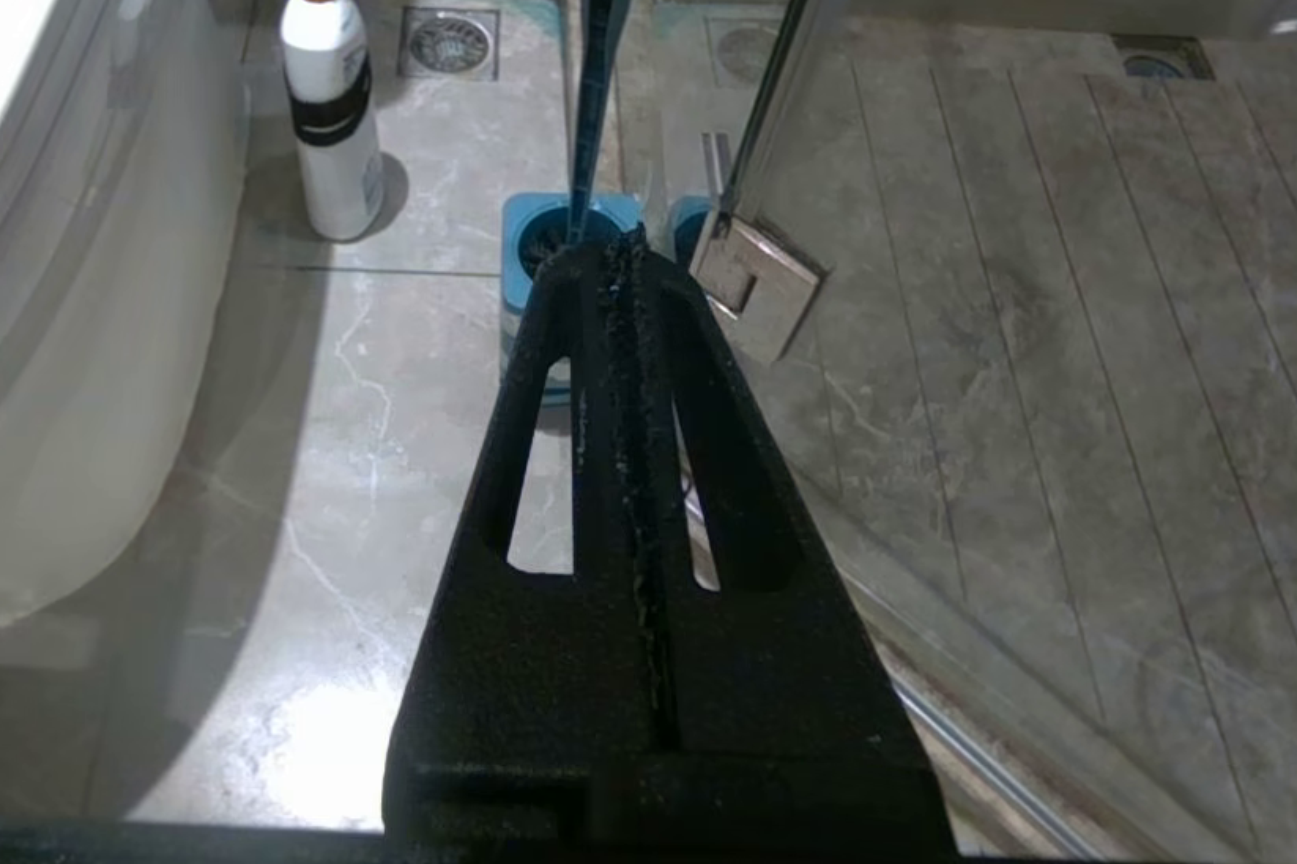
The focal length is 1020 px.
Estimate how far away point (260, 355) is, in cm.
75.9
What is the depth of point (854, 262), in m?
0.455
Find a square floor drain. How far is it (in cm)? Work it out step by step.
Location: (448, 33)
Edges: (402, 41), (496, 46)
Apparent span = √((496 − 402)² + (46 − 41)²) = 94 px
Actual span ≈ 8.6 cm
Depth = focal length × actual span ÷ apparent span = 1020 × 8.6 ÷ 94 = 93.3 cm
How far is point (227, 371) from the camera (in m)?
0.749
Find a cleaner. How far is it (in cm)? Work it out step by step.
Location: (328, 76)
Edges: (291, 97), (370, 87)
Apparent span = √((370 − 291)² + (97 − 87)²) = 80 px
Actual span ≈ 5.6 cm
Depth = focal length × actual span ÷ apparent span = 1020 × 5.6 ÷ 80 = 71.4 cm
